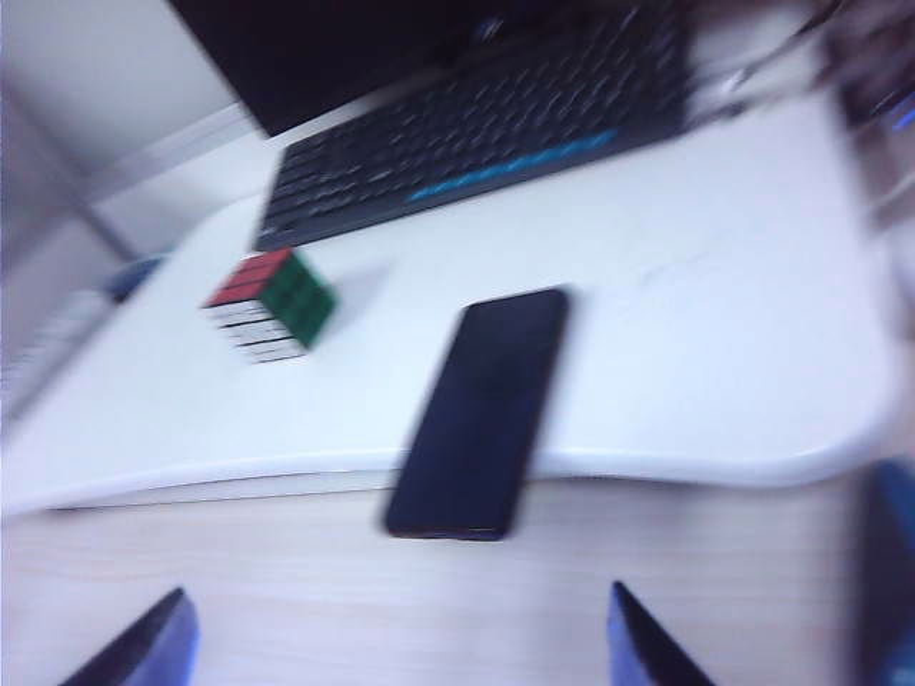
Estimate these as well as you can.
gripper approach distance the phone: 19 centimetres.
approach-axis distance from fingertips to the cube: 33 centimetres.
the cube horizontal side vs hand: Left.
